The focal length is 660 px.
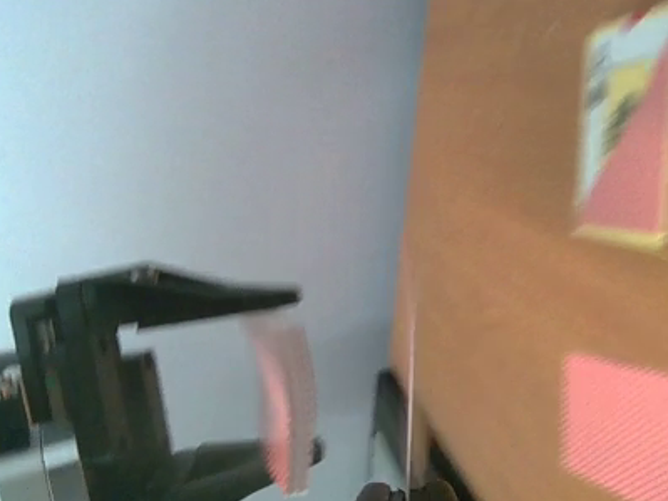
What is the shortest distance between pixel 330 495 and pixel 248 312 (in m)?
0.56

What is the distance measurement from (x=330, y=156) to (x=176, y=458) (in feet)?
1.28

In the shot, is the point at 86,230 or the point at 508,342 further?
the point at 86,230

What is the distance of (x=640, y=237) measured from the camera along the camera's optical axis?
0.25 m

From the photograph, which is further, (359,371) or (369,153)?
(359,371)

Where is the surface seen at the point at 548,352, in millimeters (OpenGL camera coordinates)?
(120, -57, -355)

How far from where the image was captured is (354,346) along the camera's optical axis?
69.9 centimetres

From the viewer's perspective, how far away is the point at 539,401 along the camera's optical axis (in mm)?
364

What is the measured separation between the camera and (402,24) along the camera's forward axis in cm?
60.4

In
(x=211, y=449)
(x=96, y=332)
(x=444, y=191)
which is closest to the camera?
(x=96, y=332)

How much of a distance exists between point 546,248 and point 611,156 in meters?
0.10

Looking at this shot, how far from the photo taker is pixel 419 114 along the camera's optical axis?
0.57 m

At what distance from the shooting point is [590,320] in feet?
1.04

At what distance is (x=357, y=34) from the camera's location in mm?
600

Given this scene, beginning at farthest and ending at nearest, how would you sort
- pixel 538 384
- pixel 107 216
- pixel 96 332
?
1. pixel 107 216
2. pixel 538 384
3. pixel 96 332

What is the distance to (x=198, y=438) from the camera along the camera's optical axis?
27.31 inches

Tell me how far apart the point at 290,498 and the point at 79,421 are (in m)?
0.55

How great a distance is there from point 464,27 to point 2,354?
367 millimetres

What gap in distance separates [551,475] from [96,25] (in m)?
0.49

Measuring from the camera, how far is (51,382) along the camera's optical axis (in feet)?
0.82

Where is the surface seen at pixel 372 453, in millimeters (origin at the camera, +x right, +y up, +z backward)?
(43, -226, -721)

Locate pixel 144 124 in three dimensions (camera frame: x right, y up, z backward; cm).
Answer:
(-16.2, 10.8, -59.2)
